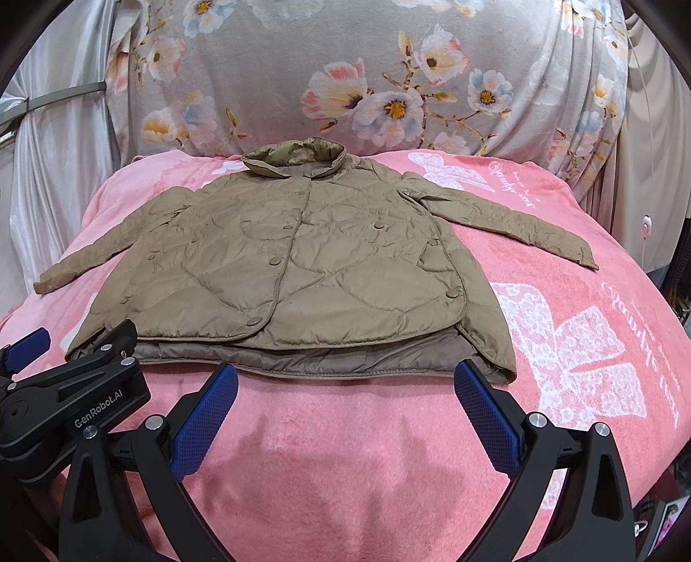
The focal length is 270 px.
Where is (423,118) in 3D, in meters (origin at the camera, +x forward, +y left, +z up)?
(0.665, -0.229, 0.520)

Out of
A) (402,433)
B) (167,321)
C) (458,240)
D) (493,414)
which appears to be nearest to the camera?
(493,414)

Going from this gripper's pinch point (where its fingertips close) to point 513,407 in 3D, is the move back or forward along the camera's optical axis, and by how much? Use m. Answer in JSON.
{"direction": "back", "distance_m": 0.059}

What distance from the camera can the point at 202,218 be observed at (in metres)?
0.40

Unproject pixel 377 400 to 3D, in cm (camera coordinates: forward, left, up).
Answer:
(19.4, -2.3, -8.5)

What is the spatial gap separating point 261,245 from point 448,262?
21.7 centimetres

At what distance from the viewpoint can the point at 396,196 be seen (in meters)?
0.46

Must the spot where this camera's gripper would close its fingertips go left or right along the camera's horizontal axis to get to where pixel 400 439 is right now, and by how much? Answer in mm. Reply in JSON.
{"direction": "right", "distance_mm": 37}

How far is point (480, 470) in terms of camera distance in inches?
5.65

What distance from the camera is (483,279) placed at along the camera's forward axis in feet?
0.90

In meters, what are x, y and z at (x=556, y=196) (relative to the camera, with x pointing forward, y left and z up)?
(0.611, -0.655, 0.296)

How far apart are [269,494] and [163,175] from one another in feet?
2.50

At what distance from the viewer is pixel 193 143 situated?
67.2 cm

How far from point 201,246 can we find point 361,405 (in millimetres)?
289

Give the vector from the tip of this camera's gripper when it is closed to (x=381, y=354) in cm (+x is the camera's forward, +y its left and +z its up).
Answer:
(6.9, -2.4, -1.2)

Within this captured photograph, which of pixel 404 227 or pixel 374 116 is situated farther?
pixel 374 116

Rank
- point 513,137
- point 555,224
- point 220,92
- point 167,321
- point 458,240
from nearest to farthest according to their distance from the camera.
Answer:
point 167,321 → point 458,240 → point 555,224 → point 220,92 → point 513,137

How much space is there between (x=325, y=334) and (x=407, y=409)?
0.09 meters

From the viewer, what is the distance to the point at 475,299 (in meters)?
0.25

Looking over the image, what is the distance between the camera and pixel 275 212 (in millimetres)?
387

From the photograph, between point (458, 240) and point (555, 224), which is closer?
point (458, 240)

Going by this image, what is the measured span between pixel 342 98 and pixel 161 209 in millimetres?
526

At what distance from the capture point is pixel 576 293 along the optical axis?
288 mm

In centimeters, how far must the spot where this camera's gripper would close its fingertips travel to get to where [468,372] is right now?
5.8

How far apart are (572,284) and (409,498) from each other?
1.238ft

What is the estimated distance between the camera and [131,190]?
1.670ft

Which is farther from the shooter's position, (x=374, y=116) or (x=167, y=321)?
(x=374, y=116)
